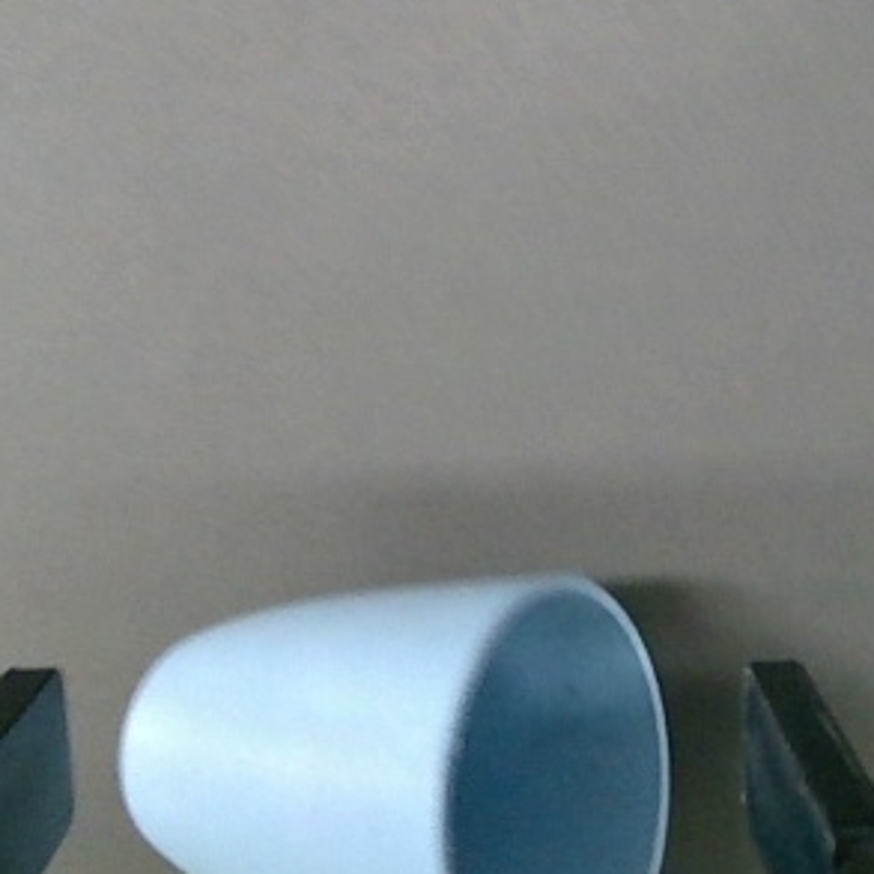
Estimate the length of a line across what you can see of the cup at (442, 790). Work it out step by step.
Real size ~ 11.1 cm
Edge pixels: (123, 790), (666, 790)
Apparent size = 666 - 123 = 543 px
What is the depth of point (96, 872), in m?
0.357
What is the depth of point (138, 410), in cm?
32.6
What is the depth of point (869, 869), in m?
0.104
